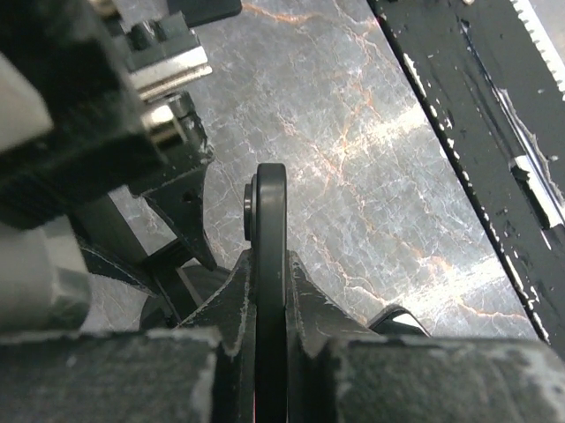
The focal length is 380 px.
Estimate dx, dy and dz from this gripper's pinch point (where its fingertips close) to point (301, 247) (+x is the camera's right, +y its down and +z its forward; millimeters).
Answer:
(20, 14, 201)

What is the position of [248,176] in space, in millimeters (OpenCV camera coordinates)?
(-32, -33, 359)

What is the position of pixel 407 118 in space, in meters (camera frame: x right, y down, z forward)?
(0.116, -0.087, 0.356)

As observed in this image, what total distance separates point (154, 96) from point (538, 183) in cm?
36.5

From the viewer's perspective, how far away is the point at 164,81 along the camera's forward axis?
0.087m

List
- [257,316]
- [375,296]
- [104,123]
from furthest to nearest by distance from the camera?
1. [375,296]
2. [257,316]
3. [104,123]

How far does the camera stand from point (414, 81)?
0.359 m

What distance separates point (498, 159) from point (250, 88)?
0.240m

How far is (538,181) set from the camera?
34.4 cm

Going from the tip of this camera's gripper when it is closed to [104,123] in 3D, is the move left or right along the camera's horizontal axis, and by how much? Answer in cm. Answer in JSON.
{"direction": "left", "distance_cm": 1.8}

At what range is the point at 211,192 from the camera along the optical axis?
0.359 m

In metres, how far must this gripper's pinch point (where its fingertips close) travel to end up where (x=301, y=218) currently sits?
0.205

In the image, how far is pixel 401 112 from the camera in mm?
357

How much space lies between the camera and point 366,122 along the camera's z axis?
35.8 centimetres

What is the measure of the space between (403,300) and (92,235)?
284 millimetres

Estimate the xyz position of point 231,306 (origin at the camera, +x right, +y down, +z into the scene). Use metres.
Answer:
(-0.012, 0.023, 0.091)

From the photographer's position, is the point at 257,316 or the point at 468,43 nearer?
the point at 257,316

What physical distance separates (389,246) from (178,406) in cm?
33.3

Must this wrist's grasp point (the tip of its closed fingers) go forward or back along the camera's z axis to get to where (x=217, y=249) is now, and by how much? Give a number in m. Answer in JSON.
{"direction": "forward", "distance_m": 0.205}

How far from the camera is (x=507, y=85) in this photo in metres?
0.351

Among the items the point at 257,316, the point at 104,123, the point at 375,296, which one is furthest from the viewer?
the point at 375,296

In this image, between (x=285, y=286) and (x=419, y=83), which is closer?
(x=285, y=286)

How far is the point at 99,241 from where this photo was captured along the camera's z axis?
0.133m

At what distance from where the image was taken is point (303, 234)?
35.1 cm

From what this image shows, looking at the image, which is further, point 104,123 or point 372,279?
point 372,279

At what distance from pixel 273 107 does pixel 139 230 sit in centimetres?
17.2

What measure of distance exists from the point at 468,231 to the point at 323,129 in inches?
6.34
